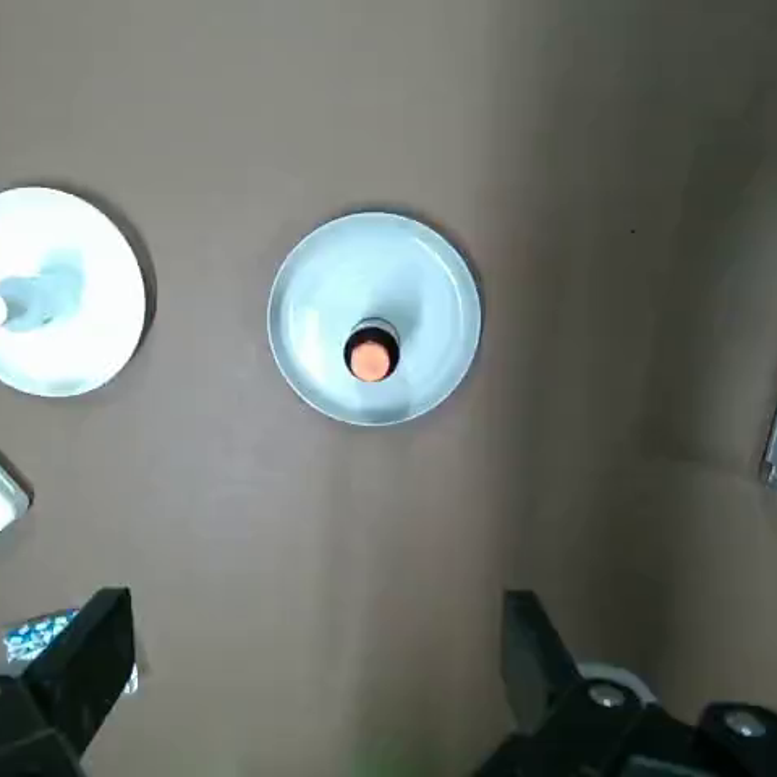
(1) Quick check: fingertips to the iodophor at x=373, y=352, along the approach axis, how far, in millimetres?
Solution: 320 millimetres
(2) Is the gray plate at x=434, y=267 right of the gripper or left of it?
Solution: Right
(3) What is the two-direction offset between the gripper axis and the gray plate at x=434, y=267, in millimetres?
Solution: Right: 71 millimetres; up: 113 millimetres
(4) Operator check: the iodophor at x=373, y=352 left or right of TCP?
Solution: Right
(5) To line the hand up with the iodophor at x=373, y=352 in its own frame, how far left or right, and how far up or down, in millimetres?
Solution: Right: 17 millimetres; up: 44 millimetres
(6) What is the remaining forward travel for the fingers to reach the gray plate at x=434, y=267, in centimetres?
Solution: 40.8 centimetres
